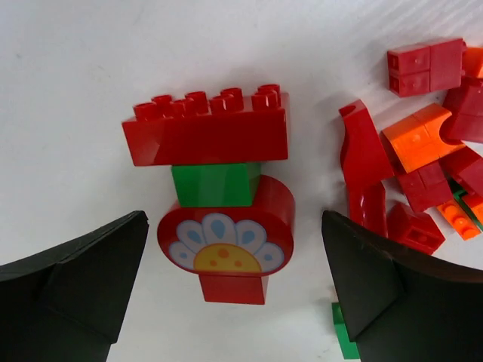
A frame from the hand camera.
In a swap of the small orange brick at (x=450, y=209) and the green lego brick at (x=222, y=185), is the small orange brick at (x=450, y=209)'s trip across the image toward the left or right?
left

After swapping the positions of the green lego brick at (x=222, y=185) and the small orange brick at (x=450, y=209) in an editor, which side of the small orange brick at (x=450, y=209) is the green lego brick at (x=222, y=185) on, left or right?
right

